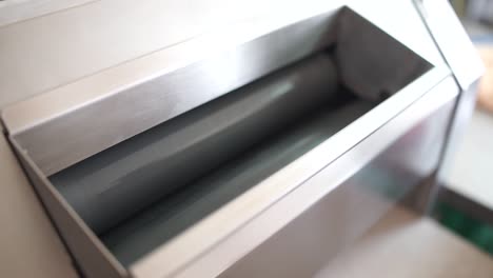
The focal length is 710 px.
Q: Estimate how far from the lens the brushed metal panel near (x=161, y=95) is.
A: 65 centimetres
